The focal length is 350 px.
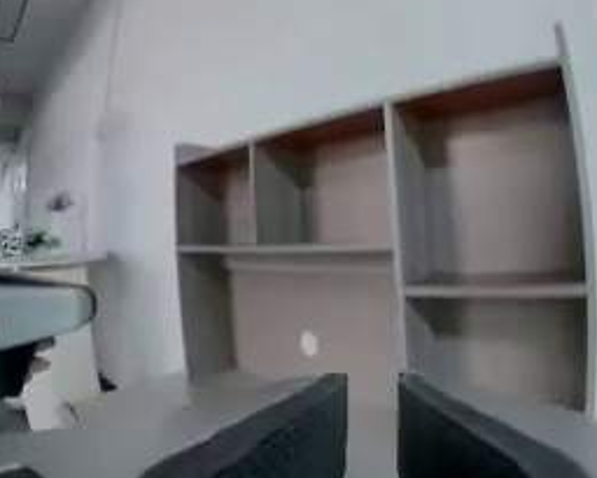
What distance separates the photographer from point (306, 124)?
60.0 centimetres

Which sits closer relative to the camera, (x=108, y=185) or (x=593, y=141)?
(x=593, y=141)

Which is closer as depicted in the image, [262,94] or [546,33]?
[546,33]

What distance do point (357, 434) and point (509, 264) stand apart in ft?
1.316

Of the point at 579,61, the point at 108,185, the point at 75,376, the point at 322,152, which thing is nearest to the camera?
the point at 579,61

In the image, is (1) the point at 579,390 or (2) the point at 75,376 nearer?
(1) the point at 579,390

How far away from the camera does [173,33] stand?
3.950ft

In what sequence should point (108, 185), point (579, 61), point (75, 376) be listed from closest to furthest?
point (579, 61)
point (75, 376)
point (108, 185)

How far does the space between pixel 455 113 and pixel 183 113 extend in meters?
0.921

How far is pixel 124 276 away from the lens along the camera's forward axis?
148.5cm

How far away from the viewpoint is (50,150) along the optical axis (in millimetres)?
2625

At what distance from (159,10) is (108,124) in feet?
2.013

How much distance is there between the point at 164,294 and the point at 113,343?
2.174 ft

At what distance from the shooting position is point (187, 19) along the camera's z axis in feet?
3.734

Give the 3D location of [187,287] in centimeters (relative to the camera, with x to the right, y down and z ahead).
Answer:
(-28.9, 12.8, 92.4)

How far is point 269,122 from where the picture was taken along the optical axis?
85.2 cm

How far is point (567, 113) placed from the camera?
16.13 inches

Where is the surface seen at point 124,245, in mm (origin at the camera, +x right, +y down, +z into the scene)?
(-739, 38, 1476)

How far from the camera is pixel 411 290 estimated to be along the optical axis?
1.571 feet

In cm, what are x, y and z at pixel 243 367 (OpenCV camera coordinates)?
(-15.5, 35.0, 96.1)

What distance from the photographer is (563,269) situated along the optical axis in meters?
0.437

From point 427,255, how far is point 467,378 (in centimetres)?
23.2

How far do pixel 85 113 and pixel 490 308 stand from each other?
231.0cm
